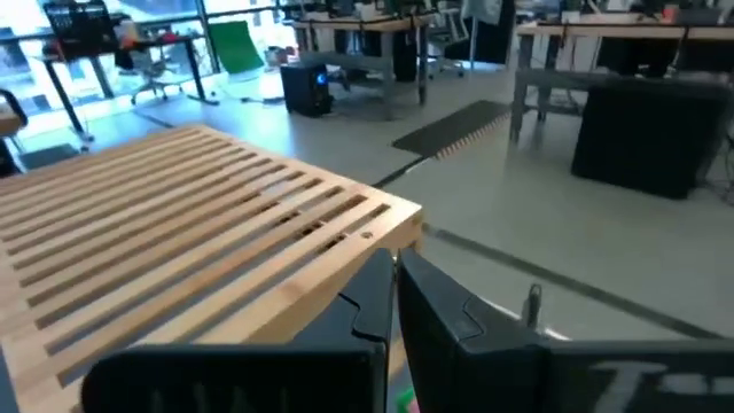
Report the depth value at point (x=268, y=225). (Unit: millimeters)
297 mm.
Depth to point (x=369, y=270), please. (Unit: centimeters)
9.0 cm.
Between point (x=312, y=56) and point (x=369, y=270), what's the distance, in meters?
3.708 m.
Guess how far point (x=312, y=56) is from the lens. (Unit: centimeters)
349.3 cm.
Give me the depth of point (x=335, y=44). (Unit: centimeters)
348.4 cm.
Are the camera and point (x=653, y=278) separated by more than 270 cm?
Nope.
